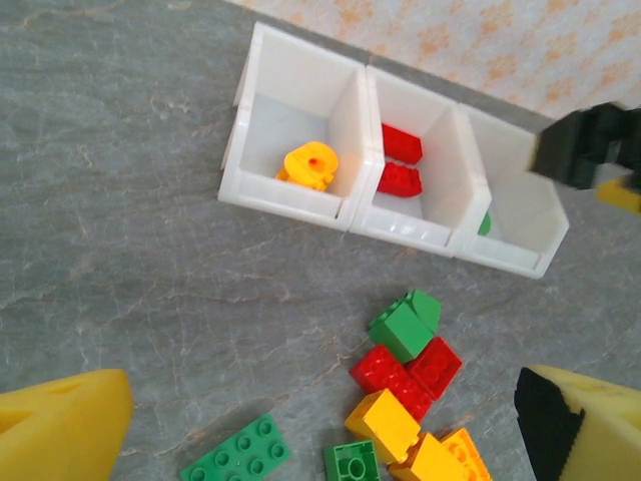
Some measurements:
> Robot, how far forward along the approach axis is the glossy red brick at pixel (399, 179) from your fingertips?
Close to 35.4 cm.
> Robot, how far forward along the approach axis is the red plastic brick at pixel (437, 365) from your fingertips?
Close to 19.0 cm.
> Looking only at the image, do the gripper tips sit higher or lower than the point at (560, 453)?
The gripper tips are higher in the image.
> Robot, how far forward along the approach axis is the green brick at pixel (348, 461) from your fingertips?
Close to 11.0 cm.
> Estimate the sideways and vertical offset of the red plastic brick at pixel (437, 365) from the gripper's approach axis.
Shift 10.0 cm to the right and 17.1 cm down.
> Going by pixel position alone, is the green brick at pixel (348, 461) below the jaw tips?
Yes.
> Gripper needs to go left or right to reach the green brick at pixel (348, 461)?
Easy: right.
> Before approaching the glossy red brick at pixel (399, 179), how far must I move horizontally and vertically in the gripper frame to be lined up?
To line the gripper up with the glossy red brick at pixel (399, 179) in its own frame, it should move 8.6 cm to the right and 5.6 cm down.
